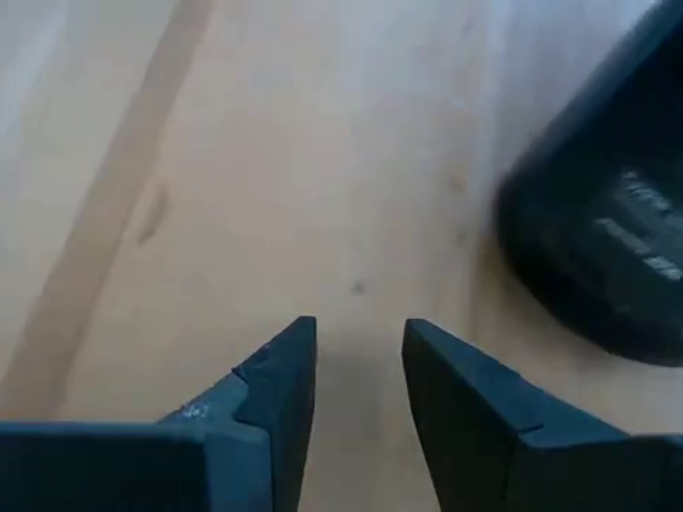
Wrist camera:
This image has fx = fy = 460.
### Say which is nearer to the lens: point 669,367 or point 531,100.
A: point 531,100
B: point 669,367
B

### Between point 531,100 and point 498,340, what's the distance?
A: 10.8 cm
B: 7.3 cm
B

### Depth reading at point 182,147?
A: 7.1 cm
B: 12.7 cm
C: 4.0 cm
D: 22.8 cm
B

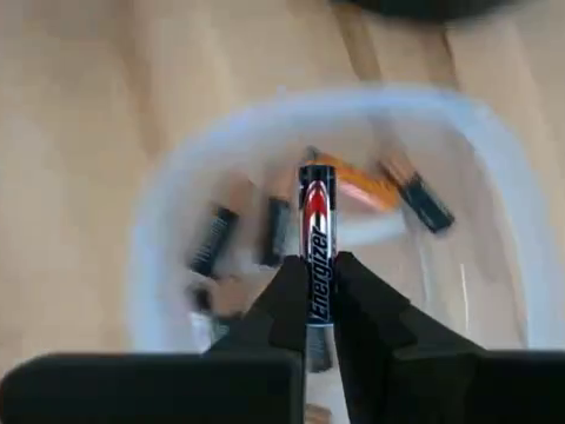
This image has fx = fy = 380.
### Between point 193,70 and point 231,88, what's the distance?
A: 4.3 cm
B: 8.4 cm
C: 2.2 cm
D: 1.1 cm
C

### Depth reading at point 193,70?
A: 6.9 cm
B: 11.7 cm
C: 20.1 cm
C

